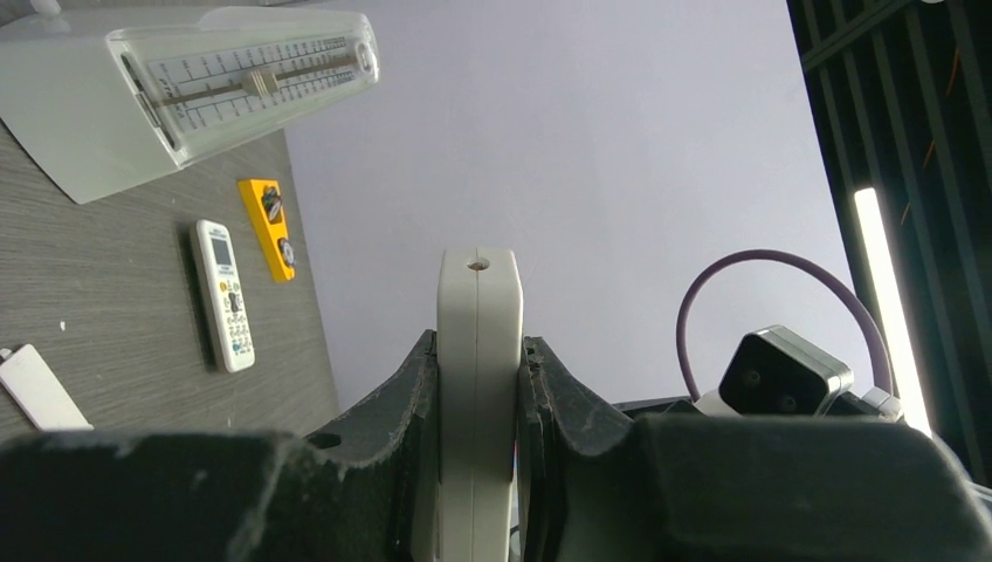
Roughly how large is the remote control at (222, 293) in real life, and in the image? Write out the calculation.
Physical size ≈ 13.0 cm
Opposite edges: (206, 220), (239, 370)
Apparent size = sqrt((239 - 206)^2 + (370 - 220)^2) = 154 px
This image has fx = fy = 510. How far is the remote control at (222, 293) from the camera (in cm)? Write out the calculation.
Distance from the camera = focal length * physical size / apparent size = 510 * 13.0 / 154 = 43.1 cm
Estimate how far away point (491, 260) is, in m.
0.13
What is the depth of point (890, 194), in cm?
206.7
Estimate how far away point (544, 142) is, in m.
0.87
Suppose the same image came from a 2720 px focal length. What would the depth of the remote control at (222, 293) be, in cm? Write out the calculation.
Distance from the camera = focal length * physical size / apparent size = 2720 * 13.0 / 154 = 229.6 cm
